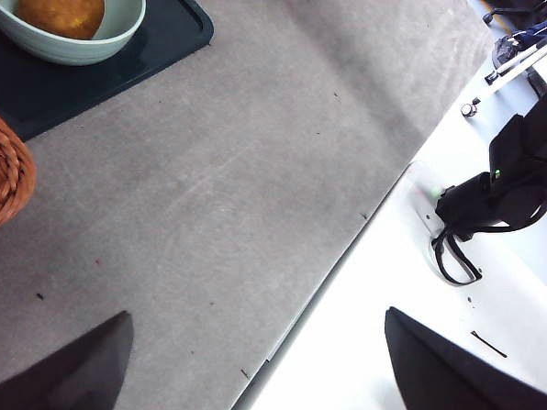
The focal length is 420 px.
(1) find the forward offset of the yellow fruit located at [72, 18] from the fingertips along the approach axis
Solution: ~246 millimeters.
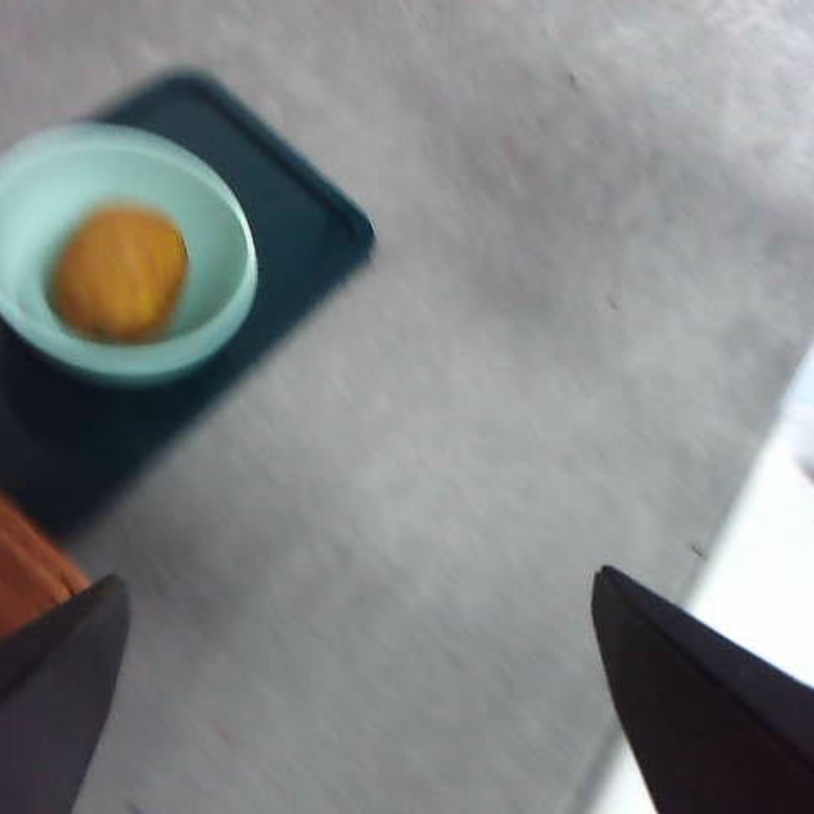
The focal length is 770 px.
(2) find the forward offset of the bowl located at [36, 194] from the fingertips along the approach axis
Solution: ~275 millimeters.
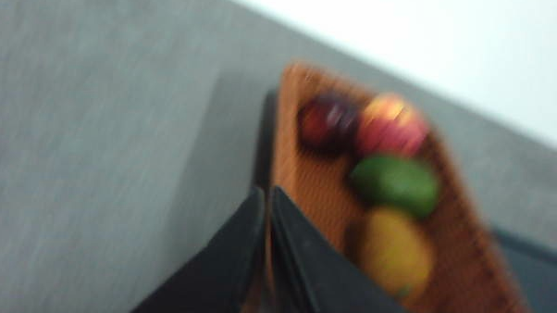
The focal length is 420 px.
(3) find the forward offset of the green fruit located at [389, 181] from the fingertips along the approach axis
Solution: ~217 millimeters.
